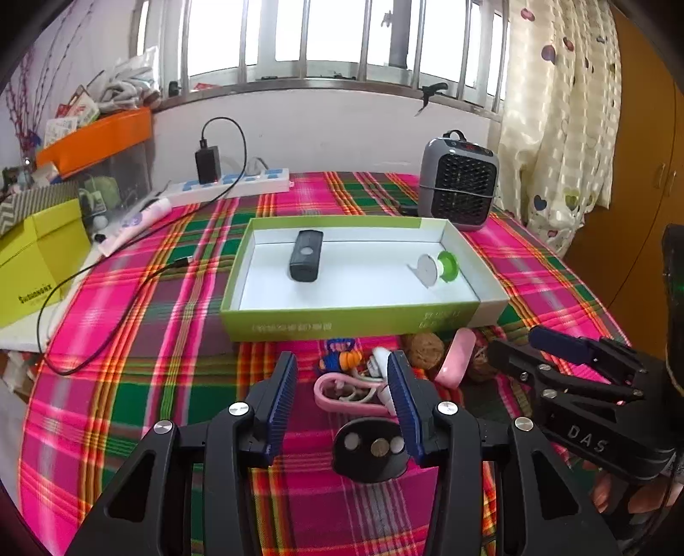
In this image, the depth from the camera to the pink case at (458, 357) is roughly 169 millimetres.
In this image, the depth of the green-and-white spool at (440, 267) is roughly 240 millimetres.
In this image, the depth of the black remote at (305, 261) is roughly 238 millimetres.
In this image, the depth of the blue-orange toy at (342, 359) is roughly 168 millimetres.
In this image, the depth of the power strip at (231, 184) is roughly 402 millimetres.
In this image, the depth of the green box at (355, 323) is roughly 191 millimetres.
